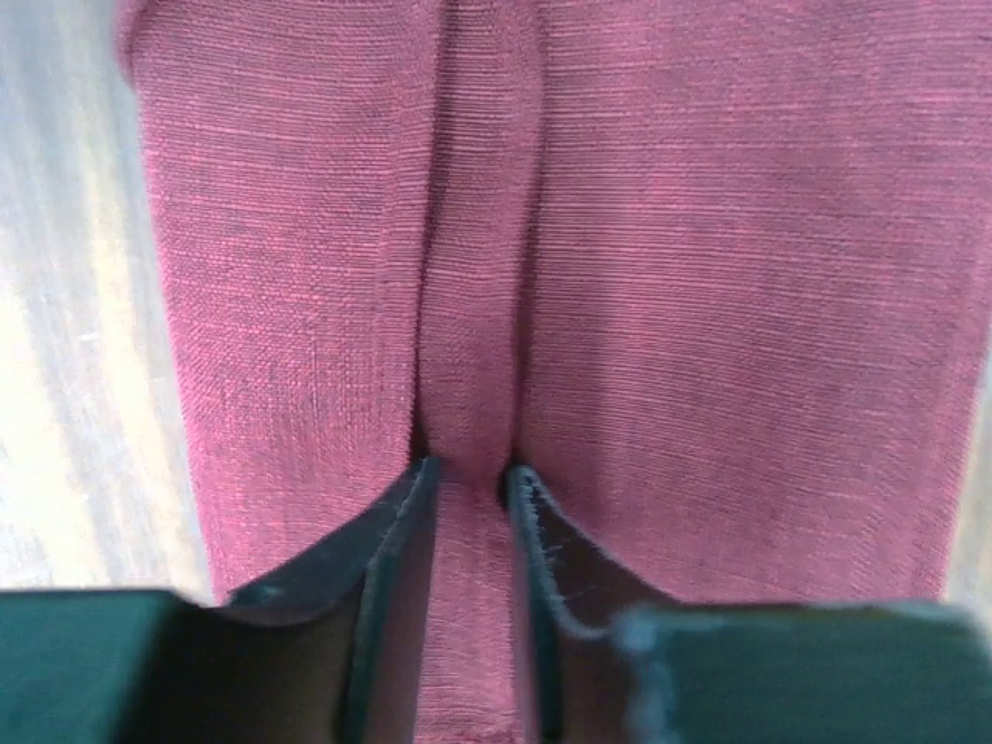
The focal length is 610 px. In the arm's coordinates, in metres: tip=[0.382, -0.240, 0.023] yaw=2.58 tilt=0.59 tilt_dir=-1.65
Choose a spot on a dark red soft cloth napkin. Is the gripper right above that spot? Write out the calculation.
Dark red soft cloth napkin: at (659, 248)
Spot straight below the gripper: (476, 472)
Error right in the picture ≈ 0.040 m
Error up in the picture ≈ 0.056 m
Picture right, in the arm's axes = (cos(yaw), sin(yaw)) = (cos(2.58), sin(2.58)) = (-0.846, 0.533)
Picture up, in the arm's axes = (-sin(yaw), cos(yaw)) = (-0.533, -0.846)
Move = error right × picture right + error up × picture up = 0.040 × (-0.846, 0.533) + 0.056 × (-0.533, -0.846) = (-0.064, -0.026) m
Goal = tip + move = (0.382, -0.240) + (-0.064, -0.026) = (0.318, -0.266) m
Distance to move = √((-0.064)² + (-0.026)²) = 0.069 m
Lined up (within 0.02 m)? 0.069 ≥ 0.02, so no
